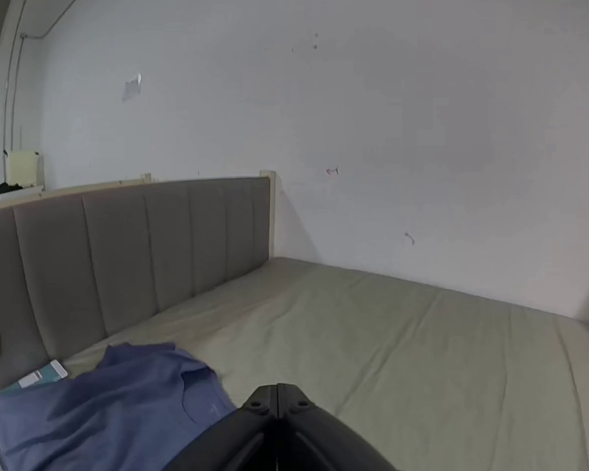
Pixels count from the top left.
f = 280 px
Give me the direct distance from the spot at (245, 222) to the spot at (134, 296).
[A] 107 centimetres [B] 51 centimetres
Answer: B
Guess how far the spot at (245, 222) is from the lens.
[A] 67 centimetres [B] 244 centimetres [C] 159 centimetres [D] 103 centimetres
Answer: D
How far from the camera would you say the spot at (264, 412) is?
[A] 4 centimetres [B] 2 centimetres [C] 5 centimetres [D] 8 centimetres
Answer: D
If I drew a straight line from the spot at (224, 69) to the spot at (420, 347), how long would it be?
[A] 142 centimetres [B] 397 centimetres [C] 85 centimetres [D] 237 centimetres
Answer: A
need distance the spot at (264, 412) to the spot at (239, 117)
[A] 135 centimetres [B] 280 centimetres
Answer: A
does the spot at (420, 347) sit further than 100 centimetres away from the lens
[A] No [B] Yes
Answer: A
